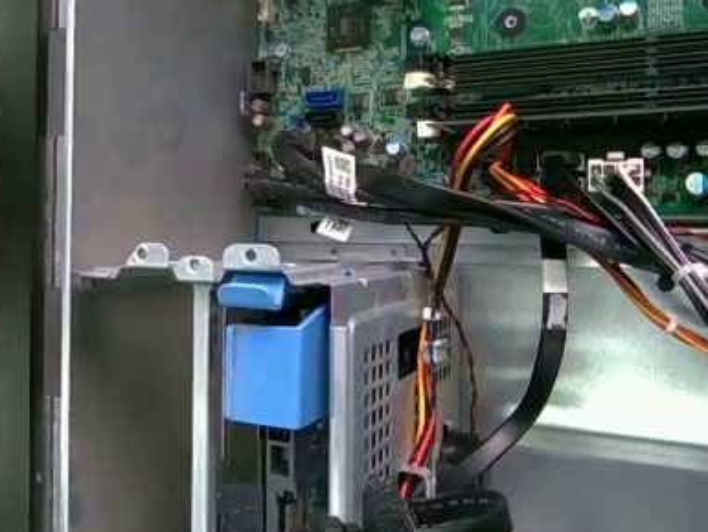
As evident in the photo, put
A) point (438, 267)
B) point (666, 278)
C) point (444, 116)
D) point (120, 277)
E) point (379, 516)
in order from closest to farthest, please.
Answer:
point (379, 516)
point (120, 277)
point (666, 278)
point (438, 267)
point (444, 116)

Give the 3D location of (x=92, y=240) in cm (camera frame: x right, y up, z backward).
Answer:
(-8.1, 0.8, -22.0)

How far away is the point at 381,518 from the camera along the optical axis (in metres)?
0.143

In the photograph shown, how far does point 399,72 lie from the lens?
0.323 meters

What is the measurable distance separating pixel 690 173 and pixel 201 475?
201 millimetres

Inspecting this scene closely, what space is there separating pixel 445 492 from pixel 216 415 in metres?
0.110

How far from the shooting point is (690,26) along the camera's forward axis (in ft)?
0.922

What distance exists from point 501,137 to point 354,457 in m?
0.114

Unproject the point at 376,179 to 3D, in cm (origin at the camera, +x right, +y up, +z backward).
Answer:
(0.7, 3.0, -25.2)

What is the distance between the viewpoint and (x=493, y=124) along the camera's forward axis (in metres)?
0.247

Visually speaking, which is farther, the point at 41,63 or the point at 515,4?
the point at 515,4

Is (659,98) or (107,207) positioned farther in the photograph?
(659,98)

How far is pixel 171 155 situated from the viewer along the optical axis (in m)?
0.279

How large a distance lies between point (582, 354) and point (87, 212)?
0.210 metres

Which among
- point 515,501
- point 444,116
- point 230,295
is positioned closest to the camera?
point 230,295

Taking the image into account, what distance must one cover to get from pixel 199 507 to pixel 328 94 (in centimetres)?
19.2

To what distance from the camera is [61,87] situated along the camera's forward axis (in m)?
0.203

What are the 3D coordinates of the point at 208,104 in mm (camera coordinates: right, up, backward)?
(-63, 70, -308)

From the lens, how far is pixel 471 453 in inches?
11.37

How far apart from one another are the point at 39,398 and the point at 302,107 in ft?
0.613

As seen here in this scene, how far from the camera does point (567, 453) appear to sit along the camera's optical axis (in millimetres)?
323

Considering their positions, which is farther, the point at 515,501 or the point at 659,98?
the point at 515,501

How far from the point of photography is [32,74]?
0.199 meters
